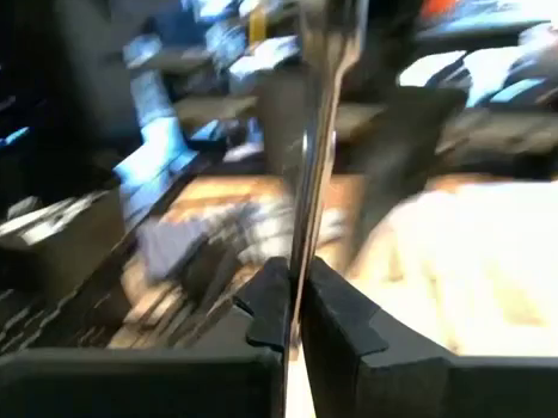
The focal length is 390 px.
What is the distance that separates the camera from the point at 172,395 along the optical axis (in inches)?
1.36

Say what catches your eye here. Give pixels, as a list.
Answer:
- thin silver wrench [318,148]

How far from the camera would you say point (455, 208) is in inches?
25.03

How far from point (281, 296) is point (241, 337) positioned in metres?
0.019

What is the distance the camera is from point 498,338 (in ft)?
1.343

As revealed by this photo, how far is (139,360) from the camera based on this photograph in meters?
0.035

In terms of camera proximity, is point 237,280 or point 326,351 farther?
point 237,280

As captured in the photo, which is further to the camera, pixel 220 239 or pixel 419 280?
pixel 419 280

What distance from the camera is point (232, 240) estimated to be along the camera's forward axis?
43.4 centimetres

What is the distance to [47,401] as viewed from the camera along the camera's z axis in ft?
0.112

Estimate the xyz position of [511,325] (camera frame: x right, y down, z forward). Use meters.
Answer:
(0.244, 0.123, 0.423)

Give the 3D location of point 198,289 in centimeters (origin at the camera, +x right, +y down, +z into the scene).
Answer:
(-8.6, 8.6, 40.8)

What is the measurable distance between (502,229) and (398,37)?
49.0 cm

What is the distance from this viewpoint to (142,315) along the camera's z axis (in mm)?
440

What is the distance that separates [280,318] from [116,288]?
1.323 feet

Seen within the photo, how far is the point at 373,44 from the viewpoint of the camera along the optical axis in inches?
6.73

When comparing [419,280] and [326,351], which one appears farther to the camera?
[419,280]
